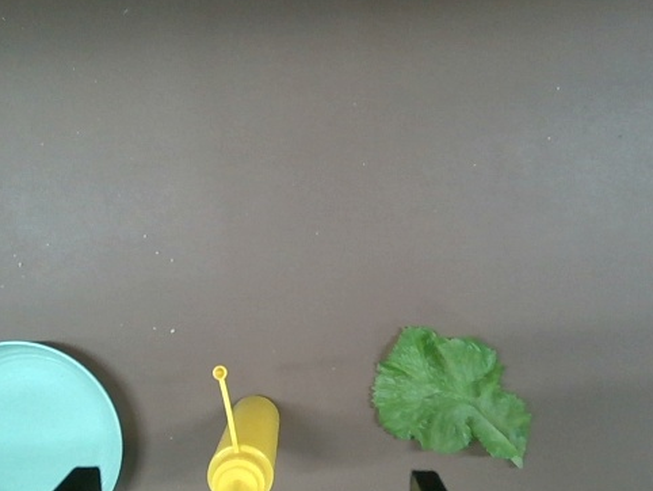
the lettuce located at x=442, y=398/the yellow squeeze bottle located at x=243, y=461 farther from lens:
lettuce
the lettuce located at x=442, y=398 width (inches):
6
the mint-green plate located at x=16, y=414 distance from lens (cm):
52
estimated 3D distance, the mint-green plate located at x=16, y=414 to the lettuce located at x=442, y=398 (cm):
42
